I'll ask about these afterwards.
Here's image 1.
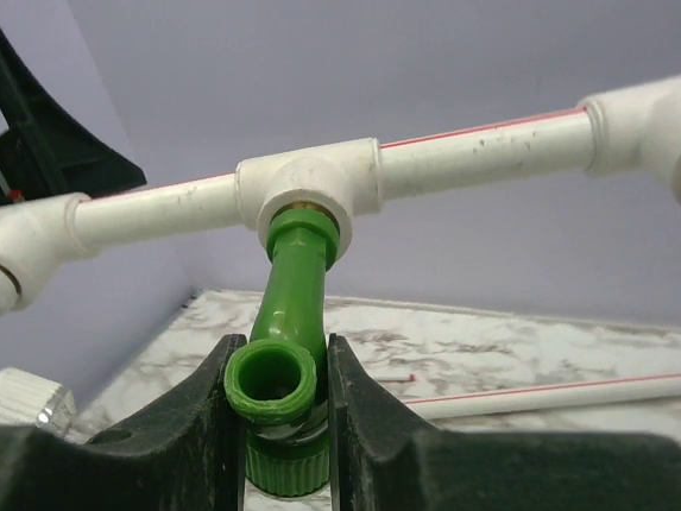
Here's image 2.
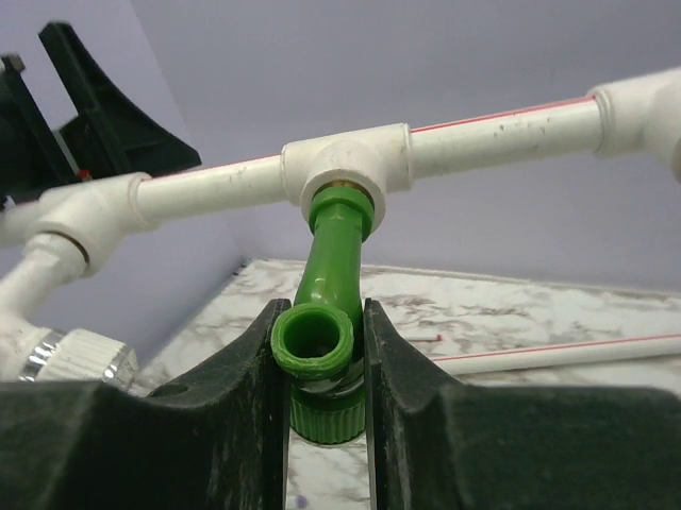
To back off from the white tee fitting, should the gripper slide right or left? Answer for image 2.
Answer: Right.
